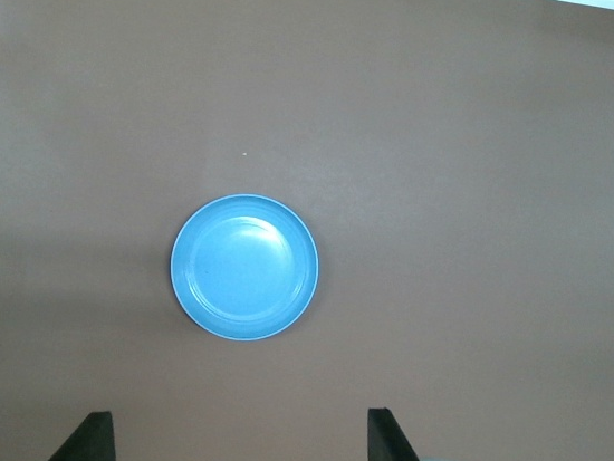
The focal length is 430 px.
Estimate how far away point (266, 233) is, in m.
0.592
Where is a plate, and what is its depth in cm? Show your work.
Location: (246, 258)
Opposite edges: (171, 267), (317, 267)
Apparent span = 317 − 171 = 146 px
Real span ≈ 19.7 cm
Depth = focal length × real span ÷ apparent span = 430 × 19.7 ÷ 146 = 58.0 cm
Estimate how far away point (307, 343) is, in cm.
61.9
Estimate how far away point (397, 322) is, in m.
0.622
